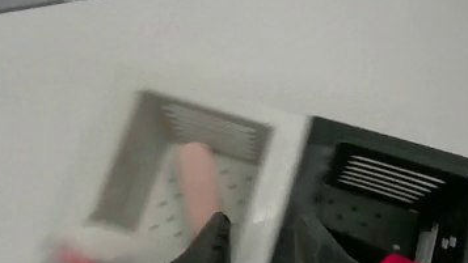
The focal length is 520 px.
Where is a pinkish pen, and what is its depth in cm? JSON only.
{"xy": [193, 185], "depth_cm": 32.3}
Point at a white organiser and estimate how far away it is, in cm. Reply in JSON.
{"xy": [167, 156], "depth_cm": 36.4}
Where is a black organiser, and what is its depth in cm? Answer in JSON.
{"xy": [401, 182], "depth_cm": 30.3}
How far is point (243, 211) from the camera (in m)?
0.36
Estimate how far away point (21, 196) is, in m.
0.38
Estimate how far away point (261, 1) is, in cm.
43.0
